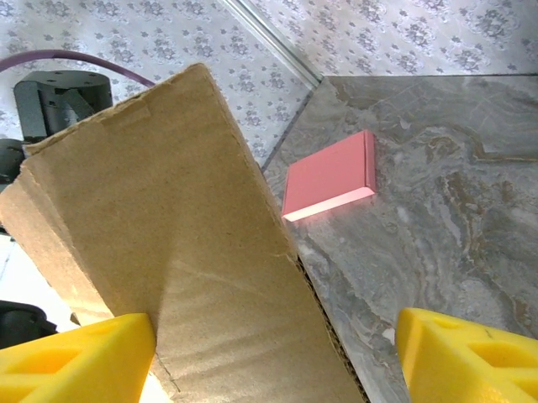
1. To aim at the cardboard seen at (143, 210), must I shift up or down in what my camera sees?
up
2. Right or left: which way to slide the gripper toward the cardboard seen at (143, 210)?
left
